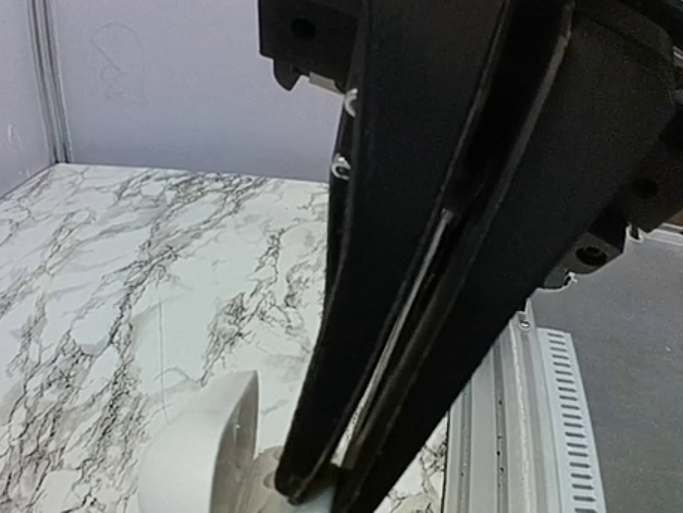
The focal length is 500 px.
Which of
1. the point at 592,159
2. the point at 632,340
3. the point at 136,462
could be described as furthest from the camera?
the point at 632,340

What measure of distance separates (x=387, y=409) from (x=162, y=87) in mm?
835

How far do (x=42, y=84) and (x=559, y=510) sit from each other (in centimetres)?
99.0

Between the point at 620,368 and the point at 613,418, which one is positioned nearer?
the point at 613,418

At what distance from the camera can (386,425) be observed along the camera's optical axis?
6.5cm

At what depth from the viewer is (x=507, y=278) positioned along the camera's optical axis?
0.062 metres

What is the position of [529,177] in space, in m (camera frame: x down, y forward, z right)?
(-0.010, 0.061, 0.024)

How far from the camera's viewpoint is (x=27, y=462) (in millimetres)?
306

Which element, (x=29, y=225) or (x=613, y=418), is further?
(x=29, y=225)

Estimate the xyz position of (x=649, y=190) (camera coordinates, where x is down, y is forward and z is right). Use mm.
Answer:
(-15, 94, 66)

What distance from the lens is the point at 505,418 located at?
0.383 m

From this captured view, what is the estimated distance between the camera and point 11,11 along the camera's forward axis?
665 mm

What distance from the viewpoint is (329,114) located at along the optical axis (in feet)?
2.481

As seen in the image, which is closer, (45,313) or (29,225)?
(45,313)

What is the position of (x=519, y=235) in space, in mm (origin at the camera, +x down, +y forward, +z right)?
(-3, 62, 23)

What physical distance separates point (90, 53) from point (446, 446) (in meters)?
0.831

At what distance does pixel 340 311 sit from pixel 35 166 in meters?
0.956

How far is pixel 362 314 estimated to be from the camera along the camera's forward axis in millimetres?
63

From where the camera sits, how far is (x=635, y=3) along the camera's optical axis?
7.2 centimetres

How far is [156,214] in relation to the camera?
654 millimetres

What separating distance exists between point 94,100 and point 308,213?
1.587 feet

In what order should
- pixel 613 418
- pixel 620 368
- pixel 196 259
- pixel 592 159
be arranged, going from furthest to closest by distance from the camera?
pixel 196 259 > pixel 620 368 > pixel 613 418 > pixel 592 159
